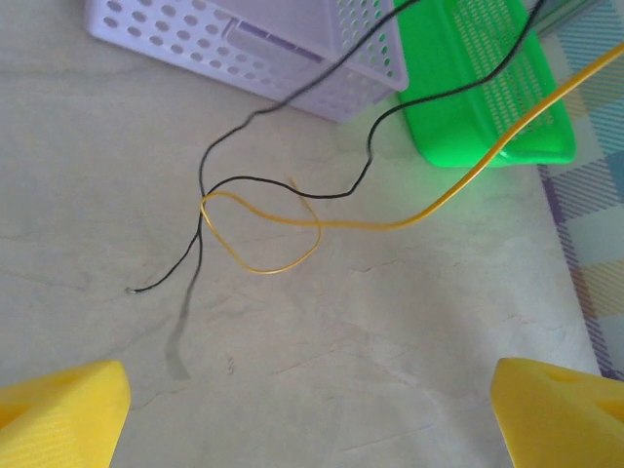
Which way must the green basket seen at [455, 39] move to reach the white basket seen at [265, 48], left or right?
A: left
B: right
A
i'm wondering: would 81 centimetres forward leave the fingertips short of the green basket seen at [455, 39]?
A: No
B: Yes
A
